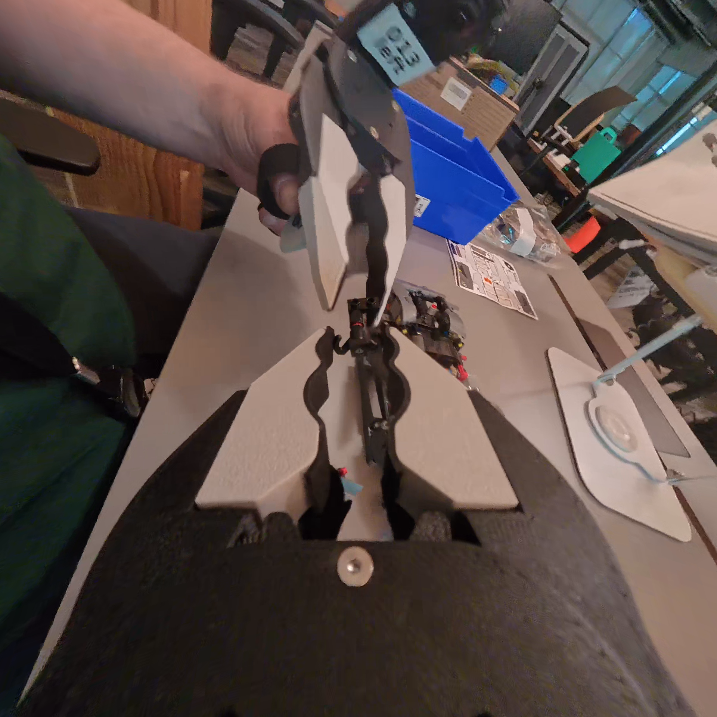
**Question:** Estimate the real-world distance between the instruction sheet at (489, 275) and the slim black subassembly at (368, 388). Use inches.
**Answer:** The real-world distance between the instruction sheet at (489, 275) and the slim black subassembly at (368, 388) is approximately 14.0 inches.

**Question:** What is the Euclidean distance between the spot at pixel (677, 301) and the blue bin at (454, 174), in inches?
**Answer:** The direct distance between the spot at pixel (677, 301) and the blue bin at (454, 174) works out to 72.2 inches.

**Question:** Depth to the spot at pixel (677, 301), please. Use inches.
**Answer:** From where the picture was taken, the spot at pixel (677, 301) is about 59.4 inches away.

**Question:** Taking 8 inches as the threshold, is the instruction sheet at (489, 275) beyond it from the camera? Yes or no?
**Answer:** yes

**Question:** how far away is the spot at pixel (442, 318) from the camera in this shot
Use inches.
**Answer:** The distance between the lens and the spot at pixel (442, 318) is 11.8 inches.

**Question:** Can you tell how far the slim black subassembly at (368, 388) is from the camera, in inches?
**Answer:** Seen from the camera, the slim black subassembly at (368, 388) lies at a depth of 10.0 inches.

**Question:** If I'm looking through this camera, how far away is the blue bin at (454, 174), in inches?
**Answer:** The blue bin at (454, 174) sits 16.1 inches from the camera.

